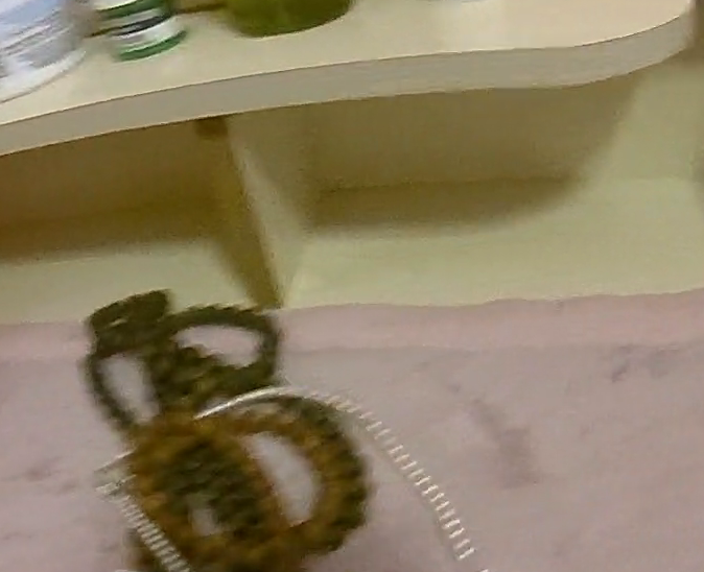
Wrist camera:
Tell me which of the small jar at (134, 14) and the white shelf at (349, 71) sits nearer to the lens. It looks like the white shelf is nearer.
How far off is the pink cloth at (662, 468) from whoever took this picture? The pink cloth at (662, 468) sits about 0.217 metres away.
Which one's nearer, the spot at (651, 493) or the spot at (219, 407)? Closer: the spot at (651, 493)
